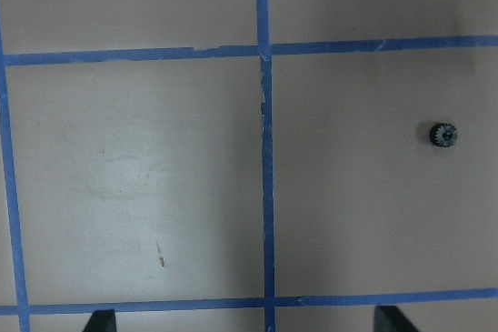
> Find the true width of the small dark toothed gear at 444,132. [cm] Just the number.
2.4
> At what distance from the camera does the small dark toothed gear at 444,132 appear in cm? Just the number.
38.0
